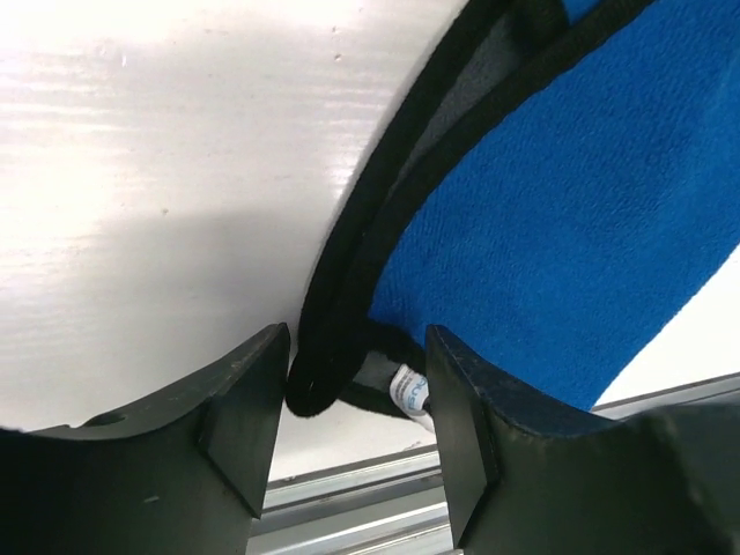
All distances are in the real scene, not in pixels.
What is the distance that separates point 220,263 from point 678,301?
0.633ft

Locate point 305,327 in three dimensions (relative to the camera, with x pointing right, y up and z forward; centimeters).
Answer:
(-2.2, -1.5, 15.1)

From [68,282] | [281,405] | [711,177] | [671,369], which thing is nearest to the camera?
[68,282]

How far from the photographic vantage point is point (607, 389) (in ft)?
0.741

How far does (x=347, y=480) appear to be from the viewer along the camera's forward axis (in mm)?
190

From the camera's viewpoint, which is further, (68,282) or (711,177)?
(711,177)

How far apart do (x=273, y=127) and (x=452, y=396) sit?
0.084m

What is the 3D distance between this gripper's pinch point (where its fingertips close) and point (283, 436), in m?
0.053

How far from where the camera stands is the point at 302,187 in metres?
0.131

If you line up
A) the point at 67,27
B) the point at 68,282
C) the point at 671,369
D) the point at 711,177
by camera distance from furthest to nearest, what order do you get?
the point at 671,369 → the point at 711,177 → the point at 68,282 → the point at 67,27

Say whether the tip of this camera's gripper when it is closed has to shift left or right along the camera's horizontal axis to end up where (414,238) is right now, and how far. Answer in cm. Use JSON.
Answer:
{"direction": "right", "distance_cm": 1.9}

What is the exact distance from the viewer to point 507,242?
15.8cm

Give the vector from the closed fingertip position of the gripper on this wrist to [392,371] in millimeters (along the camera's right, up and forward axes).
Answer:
(13, -17, 20)

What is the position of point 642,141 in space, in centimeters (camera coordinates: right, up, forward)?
(9.2, 4.9, 15.3)

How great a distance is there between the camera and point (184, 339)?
139 mm

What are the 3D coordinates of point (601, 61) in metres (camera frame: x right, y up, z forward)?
(0.071, 0.069, 0.138)

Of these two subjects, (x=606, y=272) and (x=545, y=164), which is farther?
(x=606, y=272)

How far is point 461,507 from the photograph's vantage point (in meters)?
0.101

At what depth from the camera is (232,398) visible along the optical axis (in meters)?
0.097

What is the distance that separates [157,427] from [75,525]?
17 millimetres

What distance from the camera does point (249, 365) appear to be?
109mm

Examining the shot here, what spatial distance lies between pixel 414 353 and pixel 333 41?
4.17 inches

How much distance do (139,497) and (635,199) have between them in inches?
6.91

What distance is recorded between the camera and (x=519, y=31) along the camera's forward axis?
128 millimetres

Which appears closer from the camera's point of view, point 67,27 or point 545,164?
point 67,27

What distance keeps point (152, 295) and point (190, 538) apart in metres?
0.074

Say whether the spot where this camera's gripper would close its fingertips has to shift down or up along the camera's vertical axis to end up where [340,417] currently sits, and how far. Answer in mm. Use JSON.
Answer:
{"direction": "down", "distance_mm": 35}
